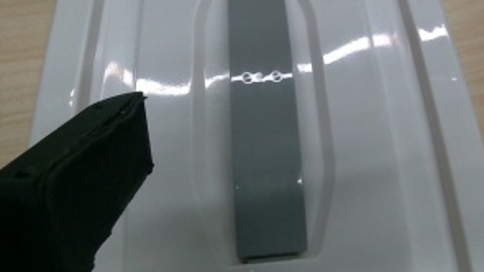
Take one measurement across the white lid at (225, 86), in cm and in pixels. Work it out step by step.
Physical size ≈ 17.9 cm
Endpoints: (40, 86), (465, 86)
Size in the image = 465 - 40 = 425 px
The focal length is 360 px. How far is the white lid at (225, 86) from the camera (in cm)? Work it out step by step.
Distance = focal length · physical size / size in the image = 360 · 17.9 / 425 = 15.2 cm
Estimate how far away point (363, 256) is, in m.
0.13
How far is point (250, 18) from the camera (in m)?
0.15
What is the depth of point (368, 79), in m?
0.16
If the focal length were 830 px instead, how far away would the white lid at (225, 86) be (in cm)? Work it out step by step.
Distance = focal length · physical size / size in the image = 830 · 17.9 / 425 = 35.0 cm
